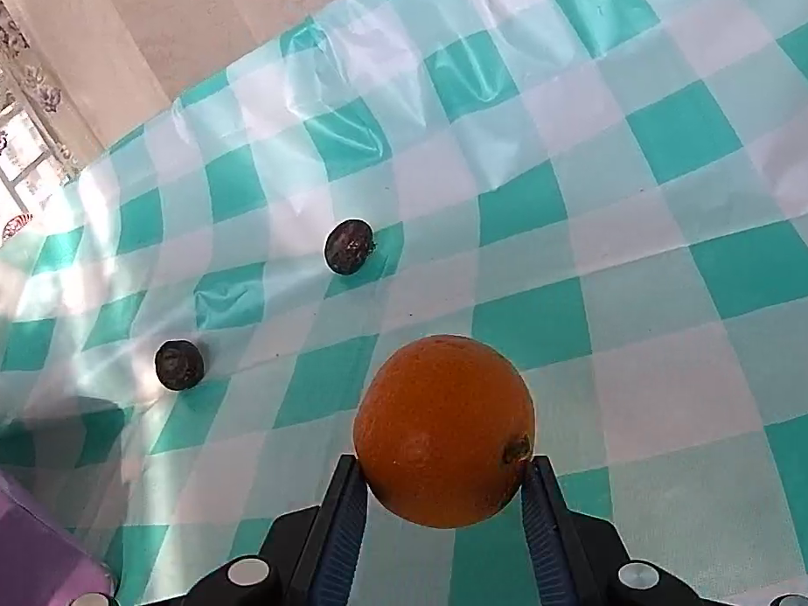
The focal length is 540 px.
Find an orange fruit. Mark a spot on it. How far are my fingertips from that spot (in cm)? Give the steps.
Where the fingertips would meet: pixel (451, 488), depth: about 12.9 cm
Orange fruit: pixel (443, 424), depth: about 10.8 cm
Ahead = object depth - fingertip depth = 10.8 - 12.9 = -2.1 cm
Right of the fingertips: about -0.2 cm
Down from the fingertips: about -1.9 cm
Distance = sqrt(ahead^2 + right^2 + down^2) = sqrt((-2.1)^2 + (-0.2)^2 + (-1.9)^2) = 2.8 cm
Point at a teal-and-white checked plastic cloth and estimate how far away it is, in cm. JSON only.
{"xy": [779, 179], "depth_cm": 23.1}
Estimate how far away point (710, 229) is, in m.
0.240
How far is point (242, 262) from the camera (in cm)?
39.7
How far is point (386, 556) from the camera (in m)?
0.187
